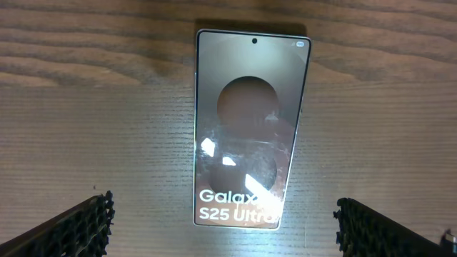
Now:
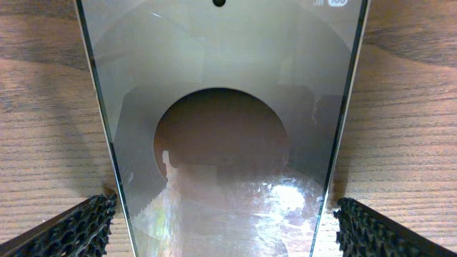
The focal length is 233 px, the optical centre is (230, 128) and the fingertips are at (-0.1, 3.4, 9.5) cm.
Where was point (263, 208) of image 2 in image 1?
[265, 139]
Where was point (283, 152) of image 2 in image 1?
[276, 108]
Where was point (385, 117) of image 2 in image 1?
[323, 96]
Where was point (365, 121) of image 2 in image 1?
[314, 98]
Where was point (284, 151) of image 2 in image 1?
[276, 108]
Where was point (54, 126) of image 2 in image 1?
[164, 92]
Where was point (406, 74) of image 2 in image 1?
[332, 77]
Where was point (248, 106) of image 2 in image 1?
[262, 85]
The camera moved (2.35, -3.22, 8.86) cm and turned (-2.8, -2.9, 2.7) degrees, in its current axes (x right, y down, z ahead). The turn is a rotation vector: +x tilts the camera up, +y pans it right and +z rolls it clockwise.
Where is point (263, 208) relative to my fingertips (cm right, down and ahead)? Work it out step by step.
In image 1: (265, 139)
Lens distortion: small
With the camera's turn undone = (265, 139) rotated by (2.8, 2.9, -2.7) degrees = (277, 126)
Shift in y = 126 - 208 = -82 px
Pixels from centre = 126 - 128 = -2 px
Depth = (focal length * move down - pixels from centre * move ahead) / shift = (233 * (-3.22) - (-2) * 8.86) / (-82) = (-750.26 - (-17.72)) / (-82) = -732.54 / (-82) = 8.9 cm
Right of the camera = (x - centre x) * depth / focal length = (263 - 230) * 8.9 / 233 = 1.3 cm
Down from the camera = (y - centre y) * depth / focal length = (208 - 128) * 8.9 / 233 = 3.1 cm
Offset = (right, down, depth) - fingertips = (1.3, 3.1, 8.9) - (-0.1, 3.4, 9.5) = (1.4, -0.3, -0.6) cm
If I closed now, would that point be between the fingertips? yes
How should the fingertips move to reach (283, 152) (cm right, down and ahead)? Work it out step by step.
In image 1: (276, 108)
Lens distortion: small
With the camera's turn undone = (276, 108) rotated by (2.8, 2.9, -2.7) degrees = (287, 94)
Shift in y = 94 - 152 = -58 px
Pixels from centre = 94 - 128 = -34 px
Depth = (focal length * move down - pixels from centre * move ahead) / shift = (233 * (-3.22) - (-34) * 8.86) / (-58) = (-750.26 - (-301.24)) / (-58) = -449.02 / (-58) = 7.7 cm
Right of the camera = (x - centre x) * depth / focal length = (283 - 230) * 7.7 / 233 = 1.8 cm
Down from the camera = (y - centre y) * depth / focal length = (152 - 128) * 7.7 / 233 = 0.8 cm
Offset = (right, down, depth) - fingertips = (1.8, 0.8, 7.7) - (-0.1, 3.4, 9.5) = (1.9, -2.6, -1.8) cm
If I closed now, would that point be between the fingertips? no
